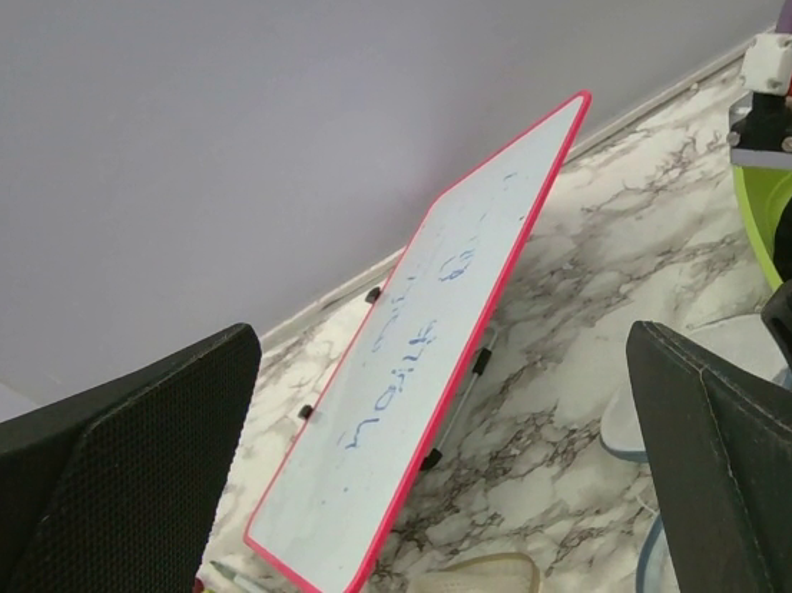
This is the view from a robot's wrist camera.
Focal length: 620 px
### Q: lateral offset of the whiteboard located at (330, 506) from the end effector's fingertips. Answer in a sentence.
Laterally, the whiteboard lies away from the gripper tips by 0.090 metres to the left.

### how far in front of the tool tip is the whiteboard, along the approach
Answer in a sentence.
The forward offset of the whiteboard from the gripper's fingertips along the gripper's axis is 0.060 metres.

